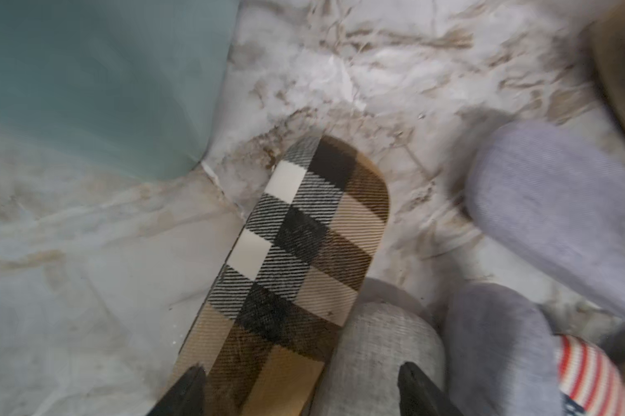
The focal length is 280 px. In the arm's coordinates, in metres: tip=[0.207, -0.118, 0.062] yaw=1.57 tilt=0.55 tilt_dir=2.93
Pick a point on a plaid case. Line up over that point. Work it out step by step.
Plaid case: at (262, 338)
Where the gripper would land: (293, 354)
Error right in the picture ≈ -0.013 m
Error up in the picture ≈ 0.007 m
Picture right, in the arm's axes = (cos(yaw), sin(yaw)) = (cos(1.57), sin(1.57)) = (0.001, 1.000)
Picture up, in the arm's axes = (-sin(yaw), cos(yaw)) = (-1.000, 0.001)
Move = error right · picture right + error up · picture up = -0.013 · (0.001, 1.000) + 0.007 · (-1.000, 0.001) = (-0.007, -0.013) m
Goal = tip + move = (0.207, -0.118) + (-0.007, -0.013) = (0.200, -0.131) m
Length of the move = √((-0.007)² + (-0.013)²) = 0.015 m
Already lined up (within 0.02 m)? 0.015 < 0.02, so yes
